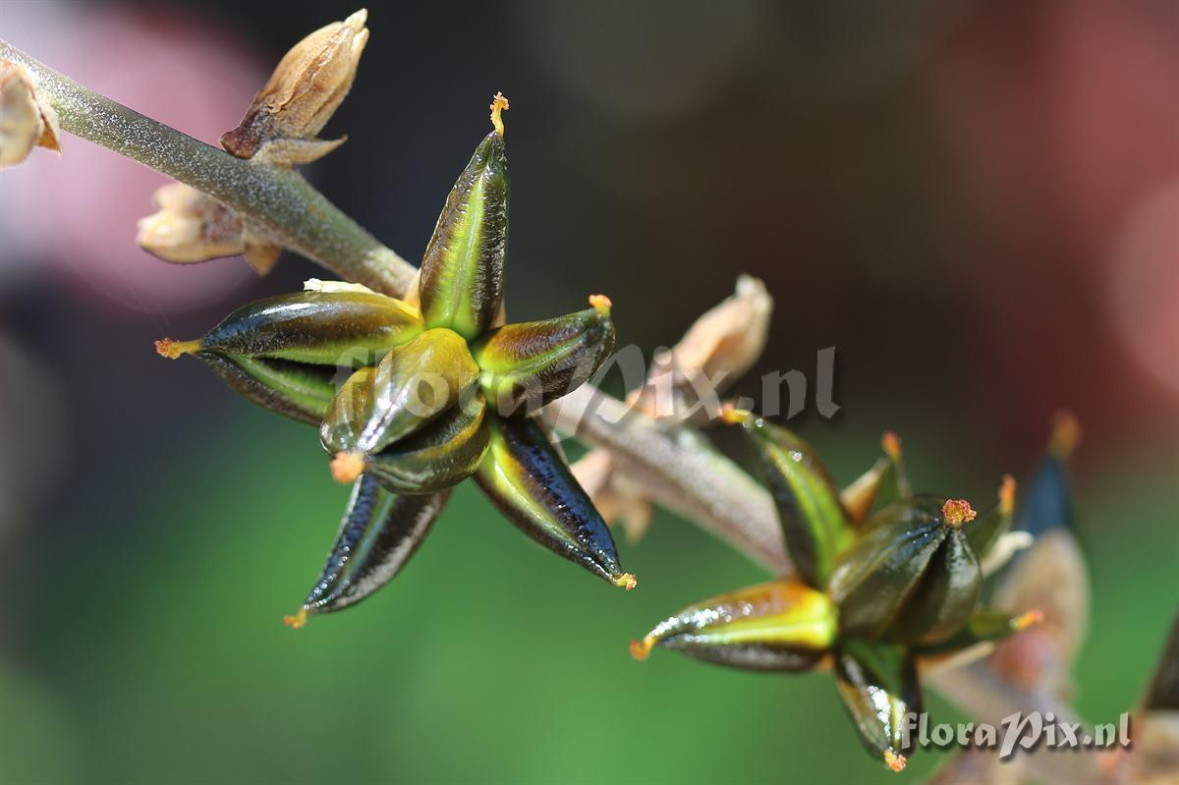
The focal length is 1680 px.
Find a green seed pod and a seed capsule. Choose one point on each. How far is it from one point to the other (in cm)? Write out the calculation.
Green seed pod: pixel (468, 246), depth: about 8.5 cm
Seed capsule: pixel (300, 347), depth: about 8.6 cm
Offset across the image: about 1.0 cm
Depth offset = 8.6 - 8.5 = 0.1 cm
Straight-line distance = sqrt(offset across the image^2 + depth offset^2) = sqrt(1.0^2 + 0.1^2) = 1.0 cm
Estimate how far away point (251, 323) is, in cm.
8.5
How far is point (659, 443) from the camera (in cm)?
10.4
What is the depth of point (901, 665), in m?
0.097
